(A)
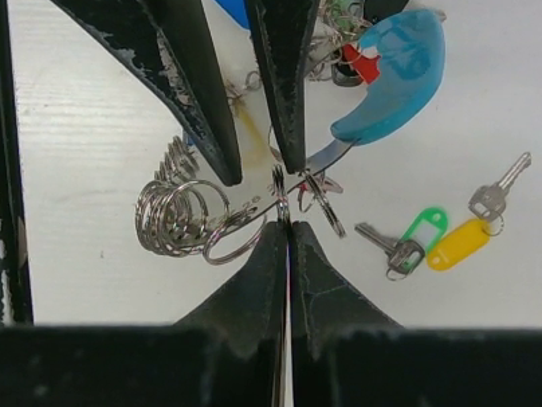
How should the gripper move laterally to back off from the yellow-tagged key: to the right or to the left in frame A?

Left.

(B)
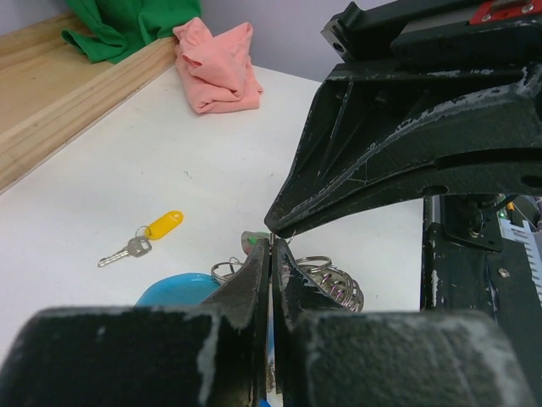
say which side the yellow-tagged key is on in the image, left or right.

Left.

